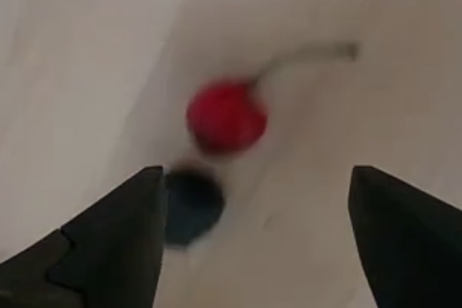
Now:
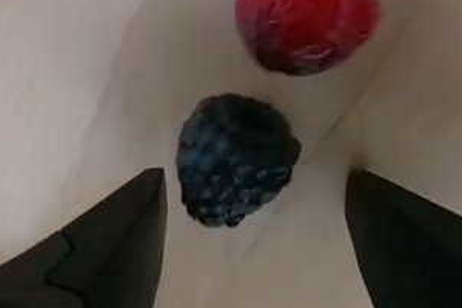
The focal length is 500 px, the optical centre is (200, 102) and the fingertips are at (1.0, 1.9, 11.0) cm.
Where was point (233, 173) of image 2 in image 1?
[179, 210]
